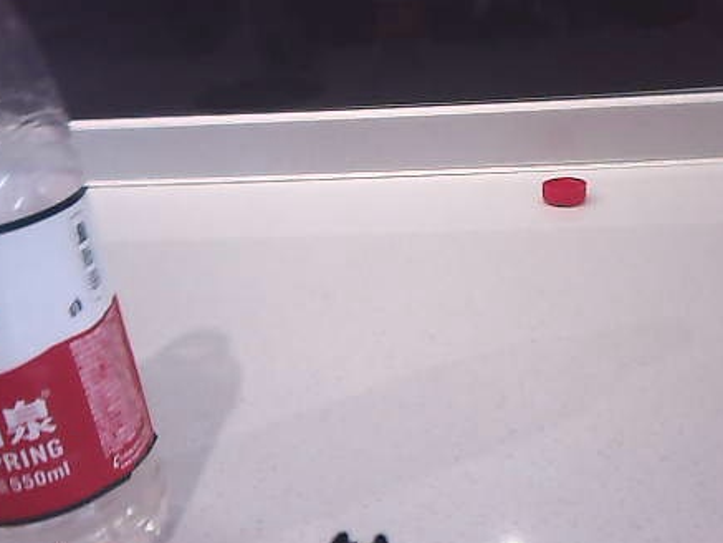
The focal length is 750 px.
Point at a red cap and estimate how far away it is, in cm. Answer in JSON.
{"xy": [566, 192], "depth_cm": 56.3}
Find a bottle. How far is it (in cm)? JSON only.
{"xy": [19, 376], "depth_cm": 20.8}
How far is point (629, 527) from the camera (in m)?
0.262
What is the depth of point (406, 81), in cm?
64.1
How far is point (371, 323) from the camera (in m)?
0.409
